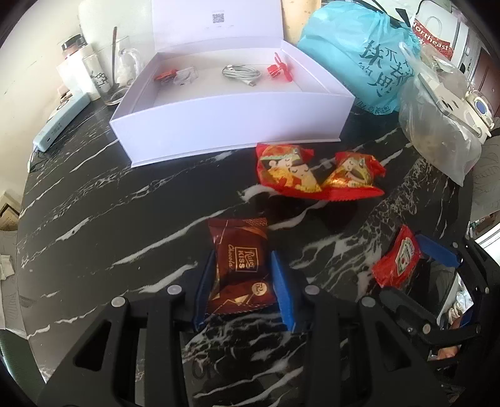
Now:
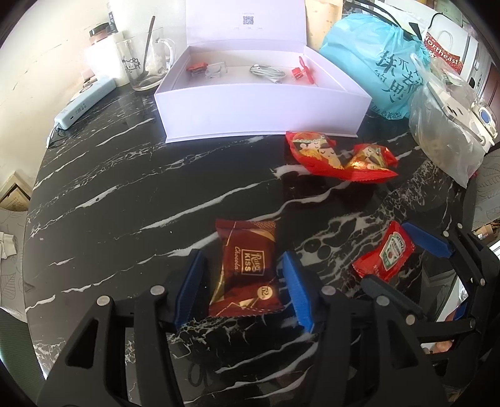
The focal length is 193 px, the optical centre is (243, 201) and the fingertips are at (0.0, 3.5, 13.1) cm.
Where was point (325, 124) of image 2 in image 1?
[303, 130]
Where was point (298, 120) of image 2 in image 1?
[272, 128]
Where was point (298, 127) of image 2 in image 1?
[272, 135]
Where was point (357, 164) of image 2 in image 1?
[336, 181]
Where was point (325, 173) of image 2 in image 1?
[297, 195]
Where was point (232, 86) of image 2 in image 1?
[197, 102]
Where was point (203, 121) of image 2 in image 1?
[167, 142]
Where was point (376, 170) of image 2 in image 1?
[358, 188]
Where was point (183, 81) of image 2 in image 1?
[148, 96]
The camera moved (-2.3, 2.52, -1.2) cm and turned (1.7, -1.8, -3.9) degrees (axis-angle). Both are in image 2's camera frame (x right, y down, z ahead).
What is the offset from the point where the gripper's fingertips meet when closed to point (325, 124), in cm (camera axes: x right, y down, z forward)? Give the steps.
Same point in image 1: (303, 130)
Lens distortion: too large to triangulate
Depth ≈ 18.5 cm
Right of the camera ≈ 9.0 cm
Down from the camera ≈ -8.4 cm
From the fingertips = (right, down, depth) - fingertips = (9.0, -8.4, 18.5) - (0.0, 3.5, 13.1) = (9.0, -11.9, 5.4) cm
If I closed now, would that point be between the fingertips? no
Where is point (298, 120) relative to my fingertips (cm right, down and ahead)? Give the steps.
Same point in image 1: (272, 128)
Lens distortion: too large to triangulate
Depth ≈ 18.0 cm
Right of the camera ≈ 5.7 cm
Down from the camera ≈ -8.3 cm
From the fingertips = (right, down, depth) - fingertips = (5.7, -8.3, 18.0) - (0.0, 3.5, 13.1) = (5.7, -11.8, 4.9) cm
If I closed now, would that point be between the fingertips? no
